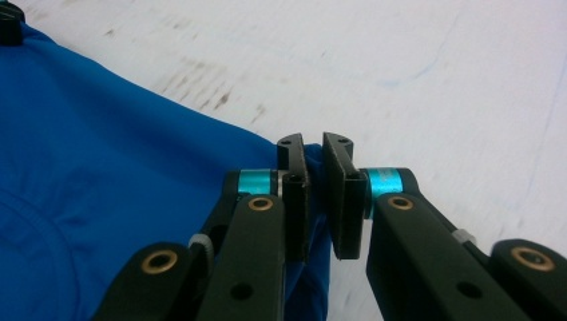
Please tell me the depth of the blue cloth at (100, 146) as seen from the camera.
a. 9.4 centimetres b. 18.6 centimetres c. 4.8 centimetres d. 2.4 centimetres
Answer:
b
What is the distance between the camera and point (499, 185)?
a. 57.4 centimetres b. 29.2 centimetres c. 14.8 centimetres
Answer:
c
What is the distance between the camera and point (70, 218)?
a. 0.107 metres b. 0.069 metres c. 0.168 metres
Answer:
c
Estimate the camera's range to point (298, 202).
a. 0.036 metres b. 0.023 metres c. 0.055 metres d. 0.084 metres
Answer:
d
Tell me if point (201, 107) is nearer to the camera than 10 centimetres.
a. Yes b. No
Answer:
b
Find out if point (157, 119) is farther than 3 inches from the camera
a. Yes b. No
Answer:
a
